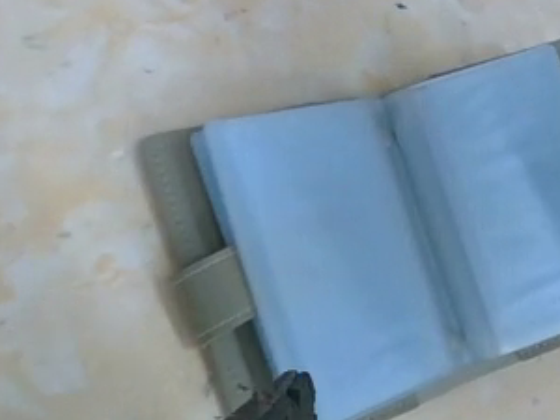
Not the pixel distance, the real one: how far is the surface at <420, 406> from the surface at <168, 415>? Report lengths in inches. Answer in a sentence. The distance of the surface at <420, 406> from the surface at <168, 415> is about 3.2 inches.
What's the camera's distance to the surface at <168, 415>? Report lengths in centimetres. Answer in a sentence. From where the picture was taken, the surface at <168, 415> is about 23.6 centimetres away.
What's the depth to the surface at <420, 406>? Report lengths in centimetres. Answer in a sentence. The surface at <420, 406> lies at roughly 26.1 centimetres from the camera.
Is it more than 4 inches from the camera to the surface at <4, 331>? Yes.
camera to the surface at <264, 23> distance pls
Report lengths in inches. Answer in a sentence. The surface at <264, 23> lies at roughly 10.8 inches from the camera.
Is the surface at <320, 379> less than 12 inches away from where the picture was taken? Yes.
